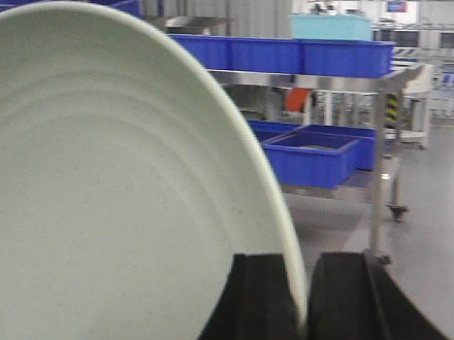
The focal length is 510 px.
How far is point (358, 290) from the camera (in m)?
0.100
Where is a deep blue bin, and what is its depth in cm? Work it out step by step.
Position in the image: (328, 58)
Opposite edges: (304, 57), (390, 60)
Size in the image = sqrt((390 - 304)**2 + (60 - 57)**2) = 86 px
Real size ~ 37.5 cm
Distance = focal length * real size / size in the image = 510 * 37.5 / 86 = 222.4 cm
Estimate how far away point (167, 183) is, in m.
0.165
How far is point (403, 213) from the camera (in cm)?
275.7
